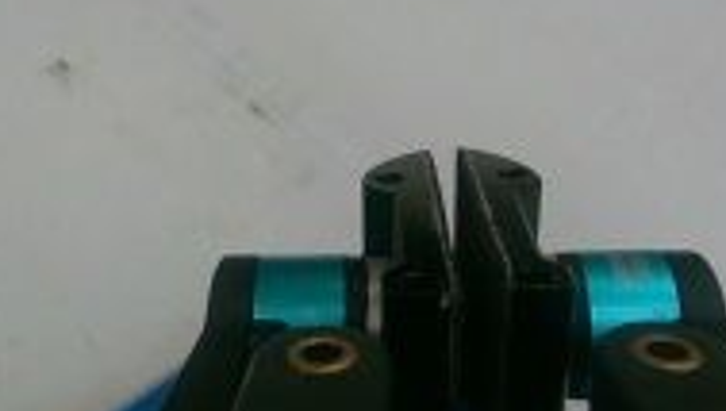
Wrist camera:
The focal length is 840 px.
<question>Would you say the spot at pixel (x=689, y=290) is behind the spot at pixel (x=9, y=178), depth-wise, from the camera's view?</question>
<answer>no</answer>
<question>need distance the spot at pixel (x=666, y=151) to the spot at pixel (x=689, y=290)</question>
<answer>153 millimeters</answer>
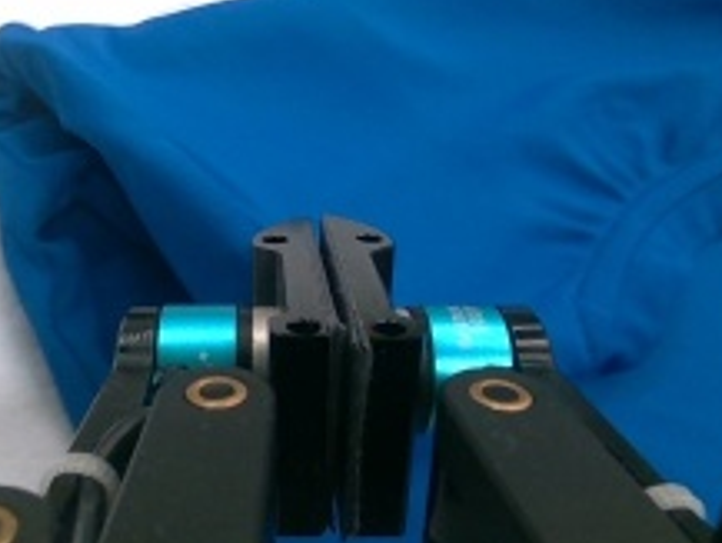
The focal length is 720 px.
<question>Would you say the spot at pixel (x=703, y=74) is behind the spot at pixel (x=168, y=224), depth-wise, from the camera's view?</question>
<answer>yes</answer>
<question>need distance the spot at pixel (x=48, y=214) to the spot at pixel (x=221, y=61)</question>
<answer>70 millimeters</answer>
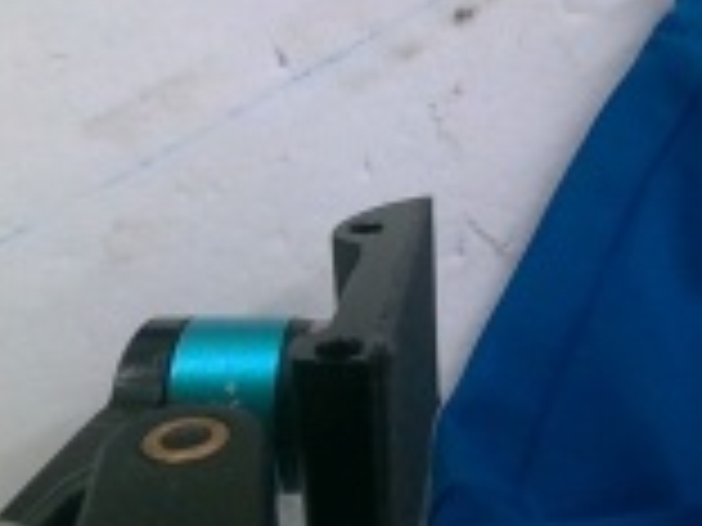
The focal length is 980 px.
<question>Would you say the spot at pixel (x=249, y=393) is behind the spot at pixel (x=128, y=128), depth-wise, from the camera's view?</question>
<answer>no</answer>
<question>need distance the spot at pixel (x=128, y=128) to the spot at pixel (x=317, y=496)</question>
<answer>74 millimeters</answer>
